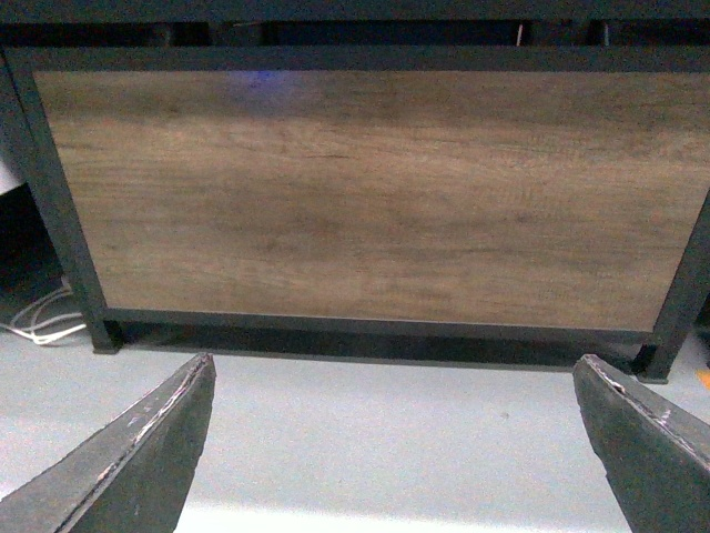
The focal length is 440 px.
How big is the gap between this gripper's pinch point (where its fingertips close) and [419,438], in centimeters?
64.2

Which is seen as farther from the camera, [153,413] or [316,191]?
[316,191]

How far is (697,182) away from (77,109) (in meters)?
0.84

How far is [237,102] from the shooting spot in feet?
1.89

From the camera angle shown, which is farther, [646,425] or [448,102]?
[448,102]

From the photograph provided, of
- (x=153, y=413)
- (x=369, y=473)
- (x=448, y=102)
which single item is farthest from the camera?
(x=369, y=473)

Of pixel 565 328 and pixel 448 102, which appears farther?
pixel 565 328

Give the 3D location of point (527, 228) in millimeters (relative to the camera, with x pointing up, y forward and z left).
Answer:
(63, 637, -250)

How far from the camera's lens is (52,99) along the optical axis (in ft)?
1.95

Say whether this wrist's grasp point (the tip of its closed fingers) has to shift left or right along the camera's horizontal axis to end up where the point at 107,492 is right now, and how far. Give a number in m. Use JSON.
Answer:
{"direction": "left", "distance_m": 0.044}

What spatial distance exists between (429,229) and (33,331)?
2.716 feet

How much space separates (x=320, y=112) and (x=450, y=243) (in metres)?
0.27

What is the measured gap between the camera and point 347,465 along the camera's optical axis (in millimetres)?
657

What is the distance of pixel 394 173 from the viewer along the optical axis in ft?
2.00

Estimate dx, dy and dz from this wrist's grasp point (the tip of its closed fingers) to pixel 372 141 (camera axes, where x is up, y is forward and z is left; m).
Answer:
(0.196, 0.489, -0.015)

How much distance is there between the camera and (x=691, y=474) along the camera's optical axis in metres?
0.07

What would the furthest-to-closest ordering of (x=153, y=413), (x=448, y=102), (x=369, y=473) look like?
(x=369, y=473), (x=448, y=102), (x=153, y=413)

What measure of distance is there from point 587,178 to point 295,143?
1.304 ft

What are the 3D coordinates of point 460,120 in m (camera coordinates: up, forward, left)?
(0.194, 0.566, -0.136)

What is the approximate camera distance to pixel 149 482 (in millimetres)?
74

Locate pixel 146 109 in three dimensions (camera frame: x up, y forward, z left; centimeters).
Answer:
(21.9, 59.1, 28.0)

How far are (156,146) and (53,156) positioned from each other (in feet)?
0.54

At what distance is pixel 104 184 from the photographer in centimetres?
65.5

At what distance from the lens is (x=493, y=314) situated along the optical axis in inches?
28.56

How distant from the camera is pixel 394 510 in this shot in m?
0.60

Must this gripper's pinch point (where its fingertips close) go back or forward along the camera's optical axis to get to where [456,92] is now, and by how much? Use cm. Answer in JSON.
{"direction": "forward", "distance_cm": 44.9}
